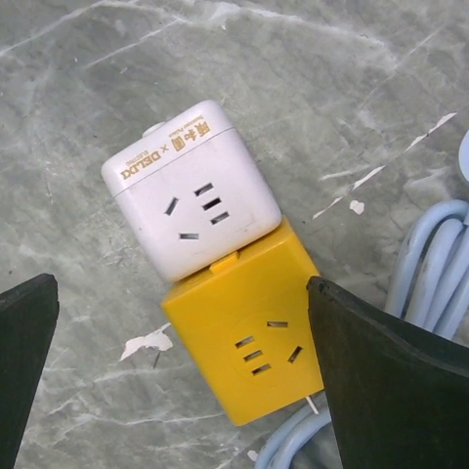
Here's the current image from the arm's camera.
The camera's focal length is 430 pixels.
Would the white cube socket located at x=185, y=181 make it through a 7 centimetres-wide passage? Reply YES or NO. YES
Next, the distance between the yellow cube socket located at x=236, y=305 and the white cube socket located at x=185, y=181. Use centimeters. About 5.2 centimetres apart.
